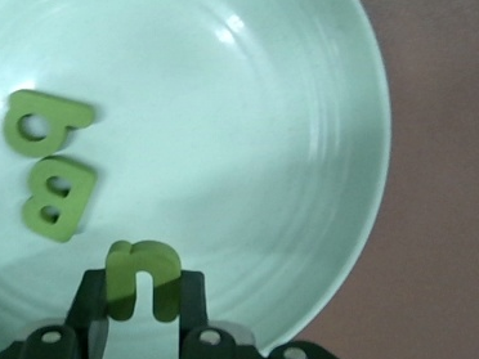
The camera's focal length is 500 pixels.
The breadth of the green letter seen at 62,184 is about 22 millimetres.
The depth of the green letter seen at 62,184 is 197 millimetres.
